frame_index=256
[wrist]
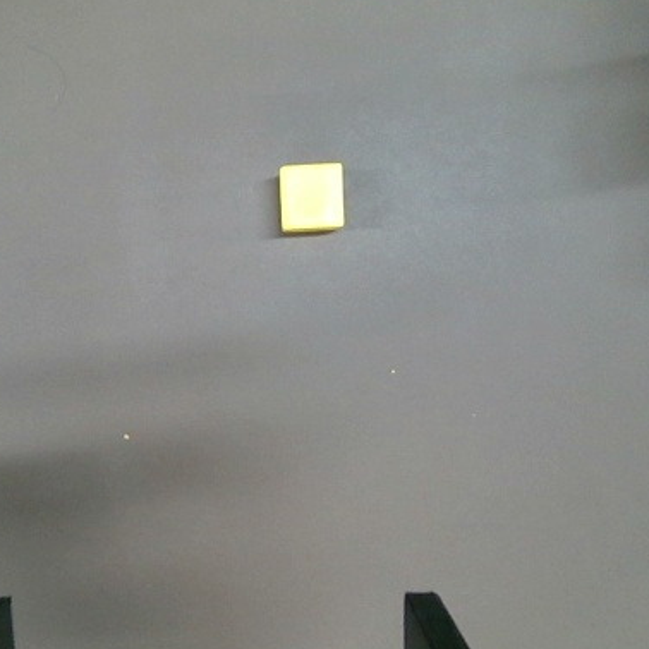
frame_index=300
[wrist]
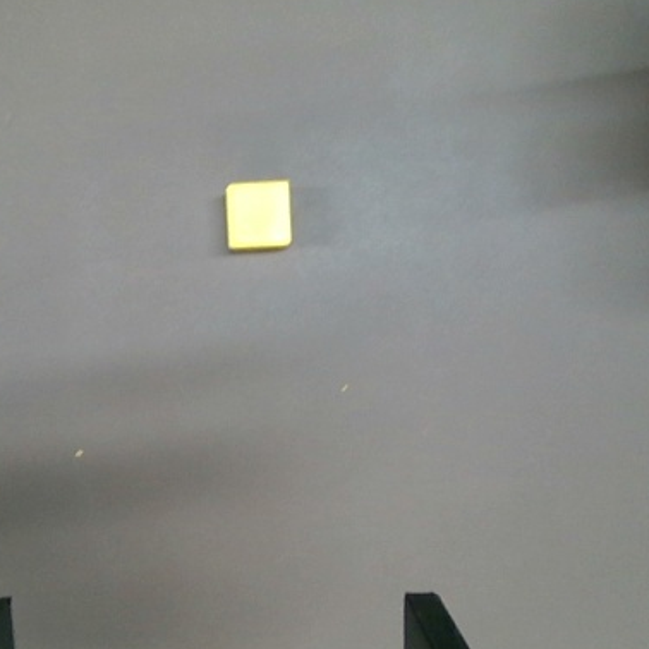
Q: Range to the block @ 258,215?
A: 518 mm
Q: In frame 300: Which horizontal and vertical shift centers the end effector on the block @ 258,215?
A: 18 mm right; 134 mm up
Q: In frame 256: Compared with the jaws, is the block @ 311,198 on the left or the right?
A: Right
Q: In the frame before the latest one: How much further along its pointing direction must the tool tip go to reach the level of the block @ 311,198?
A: 370 mm
